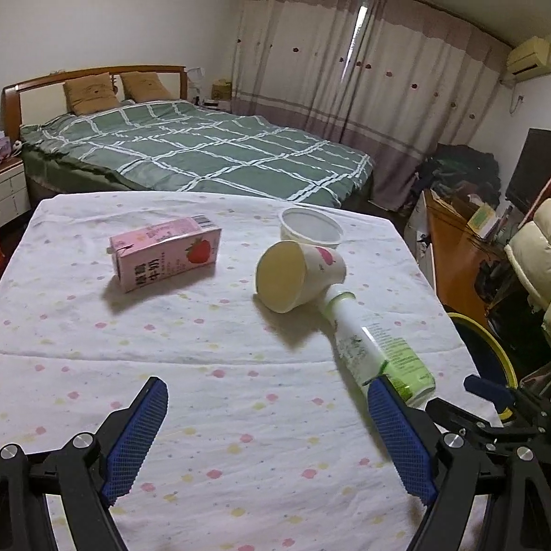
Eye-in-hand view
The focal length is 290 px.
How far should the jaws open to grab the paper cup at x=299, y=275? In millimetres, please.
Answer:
around 96 millimetres
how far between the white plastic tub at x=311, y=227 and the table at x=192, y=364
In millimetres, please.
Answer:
around 253 millimetres
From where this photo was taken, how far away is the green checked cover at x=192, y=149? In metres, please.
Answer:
around 1.207 metres
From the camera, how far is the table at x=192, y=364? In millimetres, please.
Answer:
around 238 millimetres
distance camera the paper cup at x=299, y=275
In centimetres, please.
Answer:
around 27.1 centimetres
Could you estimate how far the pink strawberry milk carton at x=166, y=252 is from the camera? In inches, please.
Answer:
around 11.1 inches
